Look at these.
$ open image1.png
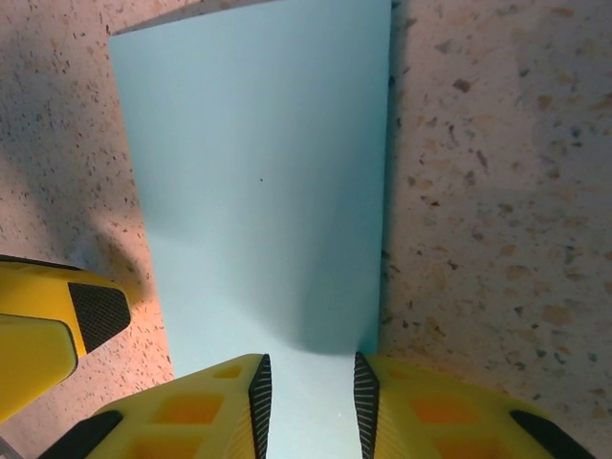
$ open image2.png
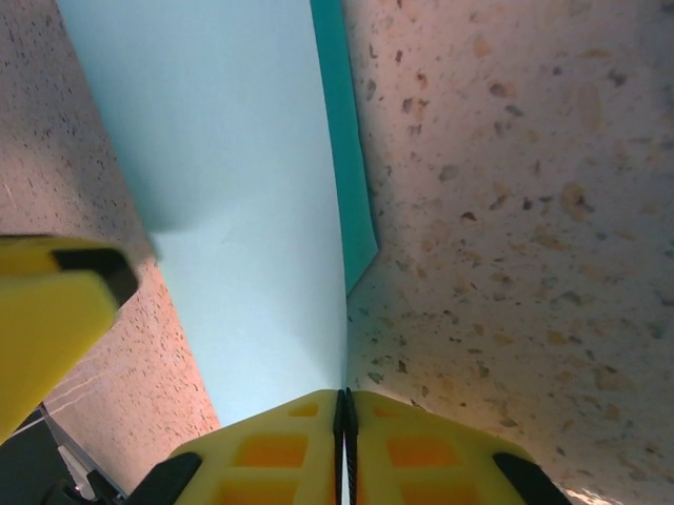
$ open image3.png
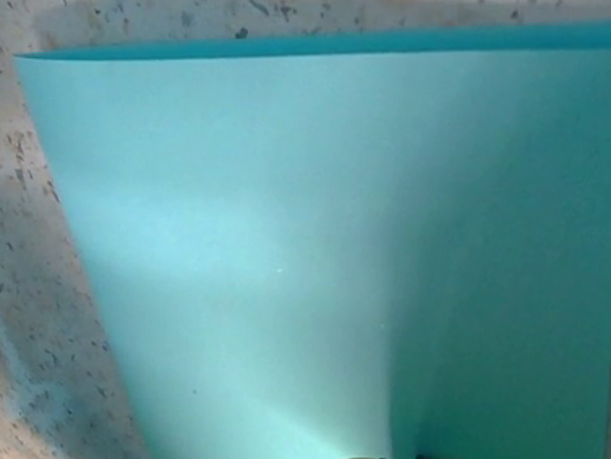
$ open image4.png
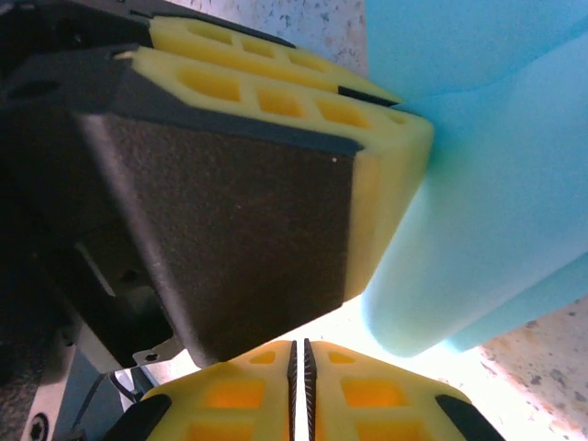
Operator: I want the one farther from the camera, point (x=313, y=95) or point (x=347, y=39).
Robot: Point (x=347, y=39)
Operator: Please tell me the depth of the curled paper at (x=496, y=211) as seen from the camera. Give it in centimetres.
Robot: Approximately 7.8 cm
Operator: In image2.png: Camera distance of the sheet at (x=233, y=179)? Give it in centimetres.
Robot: Approximately 10.5 cm
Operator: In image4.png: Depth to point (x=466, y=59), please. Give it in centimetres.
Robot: Approximately 7.7 cm
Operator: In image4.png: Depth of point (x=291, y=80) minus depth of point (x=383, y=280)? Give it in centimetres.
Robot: Approximately -3.3 cm
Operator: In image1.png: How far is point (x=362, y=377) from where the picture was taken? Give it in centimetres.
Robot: Approximately 8.1 cm
